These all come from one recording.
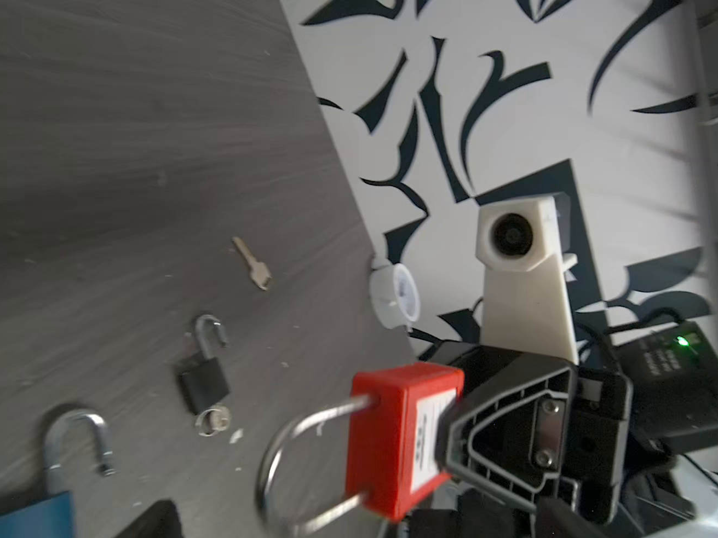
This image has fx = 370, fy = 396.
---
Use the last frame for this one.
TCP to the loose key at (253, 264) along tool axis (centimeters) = 26
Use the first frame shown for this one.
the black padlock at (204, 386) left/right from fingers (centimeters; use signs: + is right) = -10
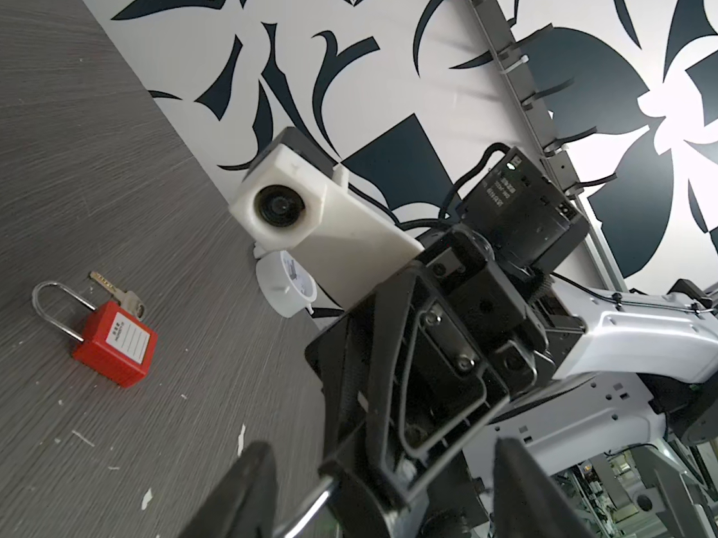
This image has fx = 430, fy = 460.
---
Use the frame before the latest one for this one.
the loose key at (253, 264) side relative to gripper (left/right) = left
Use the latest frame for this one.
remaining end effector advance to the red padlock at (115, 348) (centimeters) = 17
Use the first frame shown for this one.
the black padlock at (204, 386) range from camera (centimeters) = 26
